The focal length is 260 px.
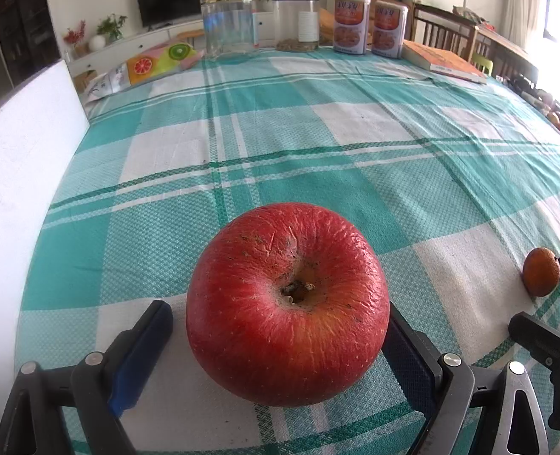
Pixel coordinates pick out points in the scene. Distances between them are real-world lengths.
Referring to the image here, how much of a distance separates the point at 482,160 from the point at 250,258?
254mm

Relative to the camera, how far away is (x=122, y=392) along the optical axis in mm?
55

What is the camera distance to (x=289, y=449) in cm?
7.6

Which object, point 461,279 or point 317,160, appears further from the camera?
point 317,160

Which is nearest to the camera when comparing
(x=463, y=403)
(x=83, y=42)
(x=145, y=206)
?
(x=463, y=403)

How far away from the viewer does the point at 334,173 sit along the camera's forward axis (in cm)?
17.4

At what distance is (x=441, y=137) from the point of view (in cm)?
21.5

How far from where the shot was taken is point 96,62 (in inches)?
68.61

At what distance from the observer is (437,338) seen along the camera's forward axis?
0.337 ft

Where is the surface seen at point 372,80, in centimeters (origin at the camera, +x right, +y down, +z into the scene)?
(12.7, -20.0, 30.2)

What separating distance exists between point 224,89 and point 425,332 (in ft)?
0.99

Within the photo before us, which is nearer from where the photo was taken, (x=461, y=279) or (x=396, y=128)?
(x=461, y=279)

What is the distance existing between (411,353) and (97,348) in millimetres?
138

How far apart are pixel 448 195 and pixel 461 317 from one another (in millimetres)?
96

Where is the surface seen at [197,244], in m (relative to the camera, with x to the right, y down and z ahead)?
(-0.045, 0.009, 0.138)

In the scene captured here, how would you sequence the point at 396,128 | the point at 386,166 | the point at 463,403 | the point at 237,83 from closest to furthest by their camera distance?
the point at 463,403 → the point at 386,166 → the point at 396,128 → the point at 237,83

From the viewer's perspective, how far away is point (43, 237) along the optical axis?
0.459 feet

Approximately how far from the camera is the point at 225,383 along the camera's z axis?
6.6 centimetres

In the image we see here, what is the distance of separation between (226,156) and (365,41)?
398 millimetres

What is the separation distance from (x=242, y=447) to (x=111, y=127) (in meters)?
0.31

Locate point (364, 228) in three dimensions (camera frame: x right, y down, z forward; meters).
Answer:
(0.048, 0.000, 0.144)

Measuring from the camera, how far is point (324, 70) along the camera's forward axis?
31.6 centimetres

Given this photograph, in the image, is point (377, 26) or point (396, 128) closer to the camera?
point (396, 128)
